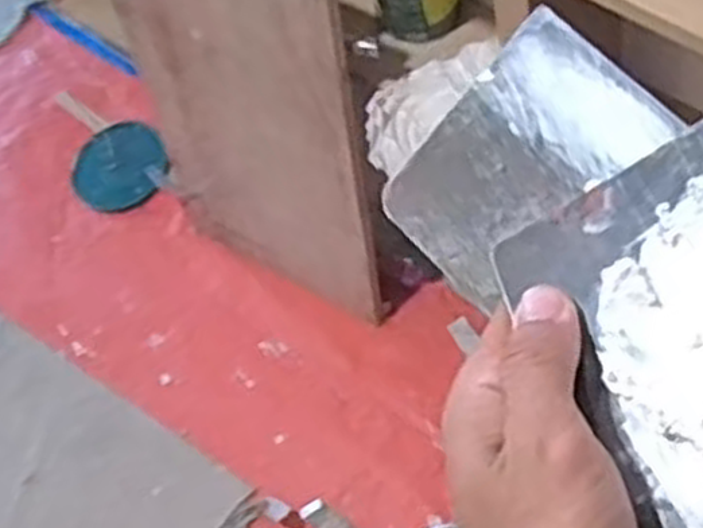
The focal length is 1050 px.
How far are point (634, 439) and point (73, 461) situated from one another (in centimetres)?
142.7

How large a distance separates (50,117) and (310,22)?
0.90 metres

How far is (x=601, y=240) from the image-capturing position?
332 mm

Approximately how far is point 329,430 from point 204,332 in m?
0.27

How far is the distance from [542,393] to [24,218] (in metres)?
1.67

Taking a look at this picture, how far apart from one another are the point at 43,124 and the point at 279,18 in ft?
2.84

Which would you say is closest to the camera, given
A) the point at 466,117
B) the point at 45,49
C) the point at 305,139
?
the point at 466,117

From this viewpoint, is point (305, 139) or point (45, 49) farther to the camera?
point (45, 49)

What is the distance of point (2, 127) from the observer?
1.94m

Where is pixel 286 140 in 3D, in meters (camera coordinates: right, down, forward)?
(-0.081, -0.157, 1.381)

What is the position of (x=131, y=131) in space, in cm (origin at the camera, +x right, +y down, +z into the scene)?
(-36.5, -21.9, 183.0)

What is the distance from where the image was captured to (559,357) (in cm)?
30.6

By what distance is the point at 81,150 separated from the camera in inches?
71.49

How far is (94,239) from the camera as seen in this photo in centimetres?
180.6

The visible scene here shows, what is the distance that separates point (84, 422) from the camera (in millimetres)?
1639

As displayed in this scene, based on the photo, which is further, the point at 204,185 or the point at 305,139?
the point at 204,185

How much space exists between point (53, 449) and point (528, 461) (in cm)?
145.9

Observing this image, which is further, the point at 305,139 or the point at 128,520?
the point at 128,520

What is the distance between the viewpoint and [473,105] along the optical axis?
38.6 cm

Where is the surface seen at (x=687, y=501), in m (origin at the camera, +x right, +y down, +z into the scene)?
(0.095, 0.068, 0.287)

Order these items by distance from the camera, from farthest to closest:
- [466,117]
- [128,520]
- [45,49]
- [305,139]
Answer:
[45,49] → [128,520] → [305,139] → [466,117]

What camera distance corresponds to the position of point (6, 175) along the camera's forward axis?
190.2cm

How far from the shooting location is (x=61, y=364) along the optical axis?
1684mm
